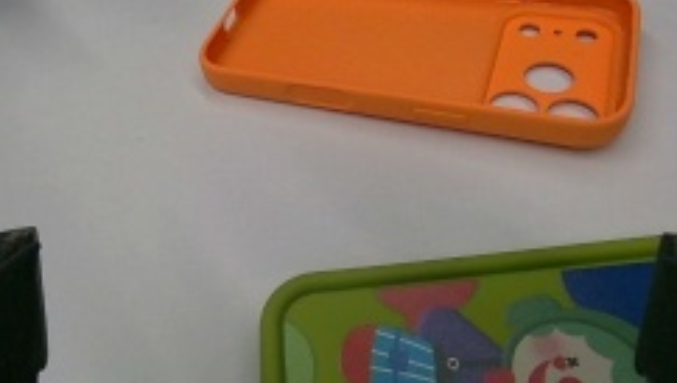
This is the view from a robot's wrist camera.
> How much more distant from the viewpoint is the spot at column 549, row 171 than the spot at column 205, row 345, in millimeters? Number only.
30
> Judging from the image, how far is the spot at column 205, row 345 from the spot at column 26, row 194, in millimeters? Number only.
95
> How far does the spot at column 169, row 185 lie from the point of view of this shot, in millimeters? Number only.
207
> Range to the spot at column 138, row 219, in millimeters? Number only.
199
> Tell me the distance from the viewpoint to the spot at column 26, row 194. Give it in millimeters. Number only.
209
